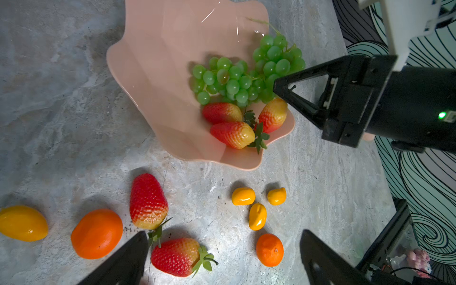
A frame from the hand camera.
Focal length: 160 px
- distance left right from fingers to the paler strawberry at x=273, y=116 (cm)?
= 6 right
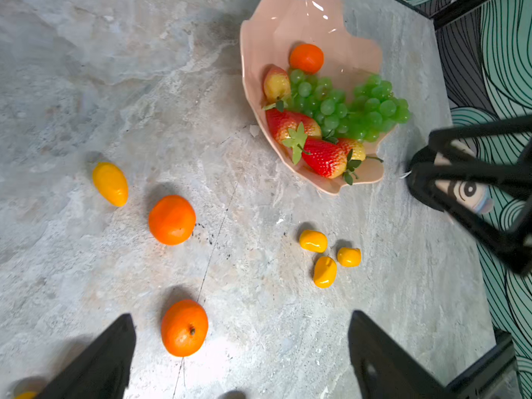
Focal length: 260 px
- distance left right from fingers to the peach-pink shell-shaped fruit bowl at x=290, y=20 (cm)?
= 6 right
